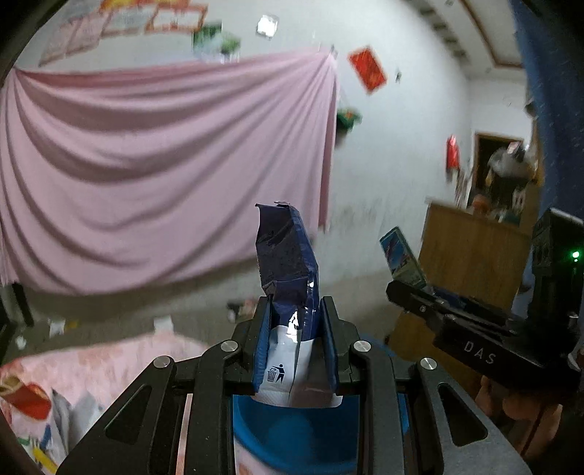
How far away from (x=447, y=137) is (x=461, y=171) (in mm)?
681

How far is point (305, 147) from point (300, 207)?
1.019 ft

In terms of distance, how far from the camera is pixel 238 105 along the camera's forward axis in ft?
2.781

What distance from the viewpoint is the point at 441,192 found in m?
2.121

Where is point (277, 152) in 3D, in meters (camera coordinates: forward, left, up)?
(1.003, 0.074, 0.449)

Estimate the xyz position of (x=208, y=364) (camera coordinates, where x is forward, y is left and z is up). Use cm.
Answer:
(6.6, 2.9, -4.0)

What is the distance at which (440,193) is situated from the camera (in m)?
2.104

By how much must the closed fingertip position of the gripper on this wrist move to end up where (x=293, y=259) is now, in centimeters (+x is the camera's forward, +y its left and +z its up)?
(0.2, -0.1, 2.7)

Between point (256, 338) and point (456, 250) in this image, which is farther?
point (456, 250)

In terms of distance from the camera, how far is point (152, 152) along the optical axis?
71.9 cm

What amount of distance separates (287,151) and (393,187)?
40.05 inches

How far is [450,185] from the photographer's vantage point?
7.296 ft

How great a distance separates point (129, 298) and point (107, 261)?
0.273m

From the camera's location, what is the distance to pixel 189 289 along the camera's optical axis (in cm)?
104.8

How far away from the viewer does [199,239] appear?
35.93 inches

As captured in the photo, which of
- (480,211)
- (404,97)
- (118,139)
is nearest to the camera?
(480,211)

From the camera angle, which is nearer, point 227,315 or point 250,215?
point 250,215

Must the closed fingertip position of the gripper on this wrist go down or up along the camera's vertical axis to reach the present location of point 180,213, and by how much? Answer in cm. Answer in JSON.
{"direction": "up", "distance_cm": 17.3}

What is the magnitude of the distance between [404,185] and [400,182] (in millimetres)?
71

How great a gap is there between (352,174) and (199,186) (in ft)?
3.072

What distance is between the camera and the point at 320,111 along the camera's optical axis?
1.030 m

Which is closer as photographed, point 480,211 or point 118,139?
point 480,211

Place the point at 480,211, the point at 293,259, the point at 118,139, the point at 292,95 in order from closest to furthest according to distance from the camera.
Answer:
1. the point at 293,259
2. the point at 480,211
3. the point at 118,139
4. the point at 292,95

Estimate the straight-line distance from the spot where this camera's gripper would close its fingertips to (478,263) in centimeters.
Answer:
67.8

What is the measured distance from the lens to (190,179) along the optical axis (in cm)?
85.3

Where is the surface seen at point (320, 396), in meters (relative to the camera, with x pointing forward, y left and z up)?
(0.084, -0.012, -0.067)

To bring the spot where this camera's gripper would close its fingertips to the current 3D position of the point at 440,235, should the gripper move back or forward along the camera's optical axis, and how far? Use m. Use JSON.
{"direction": "forward", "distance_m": 0.495}
